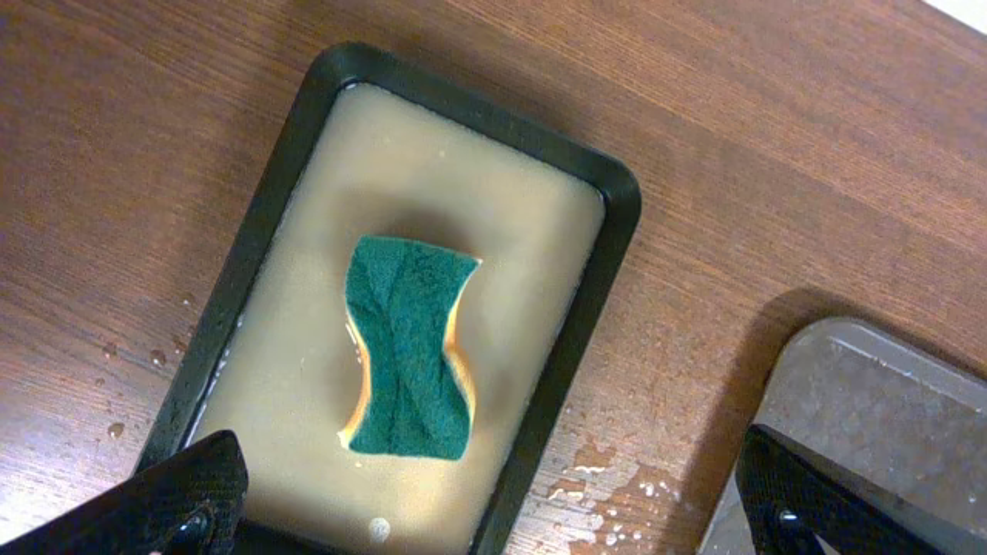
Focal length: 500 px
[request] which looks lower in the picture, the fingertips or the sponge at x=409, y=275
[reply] In the picture, the fingertips appear lower than the sponge at x=409, y=275.
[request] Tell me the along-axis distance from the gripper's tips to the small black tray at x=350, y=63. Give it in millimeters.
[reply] 220 mm more.
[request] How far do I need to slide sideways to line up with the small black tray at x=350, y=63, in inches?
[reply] It's 3.1 in to the left.
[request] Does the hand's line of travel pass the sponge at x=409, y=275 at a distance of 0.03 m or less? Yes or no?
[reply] no
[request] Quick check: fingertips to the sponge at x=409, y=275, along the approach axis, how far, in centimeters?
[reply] 16.8 cm in the pointing direction.
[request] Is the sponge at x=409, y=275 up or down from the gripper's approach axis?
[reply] It's down in the gripper's frame.
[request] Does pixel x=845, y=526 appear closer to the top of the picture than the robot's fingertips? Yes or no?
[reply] No.
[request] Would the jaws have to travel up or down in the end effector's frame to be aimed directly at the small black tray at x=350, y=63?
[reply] The gripper should go up.
